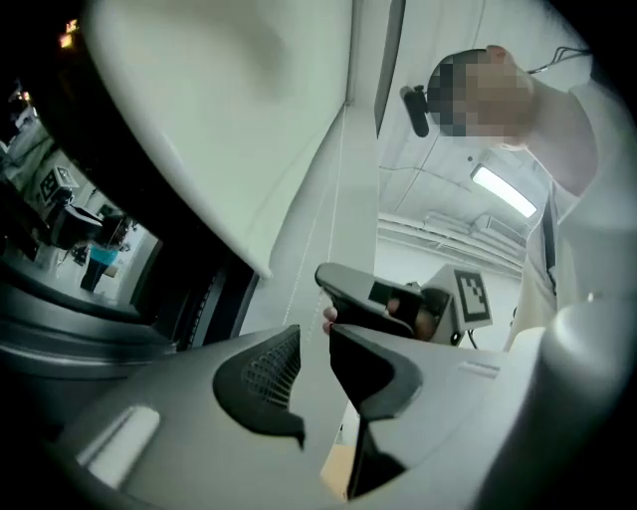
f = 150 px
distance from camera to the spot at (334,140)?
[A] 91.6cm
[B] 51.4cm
[B]
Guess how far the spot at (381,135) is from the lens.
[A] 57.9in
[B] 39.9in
[B]
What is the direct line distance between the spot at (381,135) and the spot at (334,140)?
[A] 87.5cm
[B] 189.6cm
[A]
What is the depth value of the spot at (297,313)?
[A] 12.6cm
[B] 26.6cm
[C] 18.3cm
[B]
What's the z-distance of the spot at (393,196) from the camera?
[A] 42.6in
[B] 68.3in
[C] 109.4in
[B]
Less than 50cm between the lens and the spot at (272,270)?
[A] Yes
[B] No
[A]
